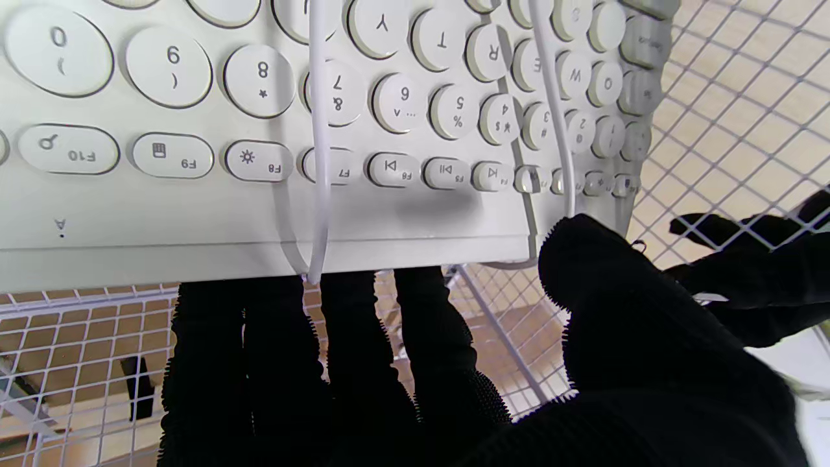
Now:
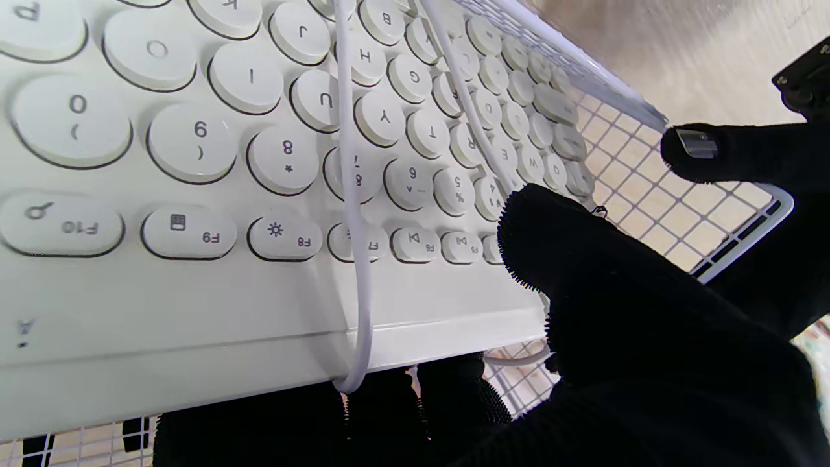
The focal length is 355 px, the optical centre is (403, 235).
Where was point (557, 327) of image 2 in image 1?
on the gripper
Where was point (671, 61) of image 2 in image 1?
out of view
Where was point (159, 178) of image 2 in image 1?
moved
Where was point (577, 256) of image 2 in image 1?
on the gripper
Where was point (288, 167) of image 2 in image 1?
moved
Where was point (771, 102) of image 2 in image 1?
out of view
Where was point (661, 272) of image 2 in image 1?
on the gripper
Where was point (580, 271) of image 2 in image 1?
on the gripper
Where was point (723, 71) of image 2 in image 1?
out of view
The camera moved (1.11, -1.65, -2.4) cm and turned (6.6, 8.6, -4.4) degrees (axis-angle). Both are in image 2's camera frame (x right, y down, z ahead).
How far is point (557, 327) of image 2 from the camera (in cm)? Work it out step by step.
Same point in image 1: it moves with the camera, so can't triangulate
Depth by eye ≈ 6.9 cm
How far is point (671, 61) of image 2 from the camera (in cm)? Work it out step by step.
Same point in image 1: out of view, so can't triangulate
Depth by eye ≈ 27.2 cm
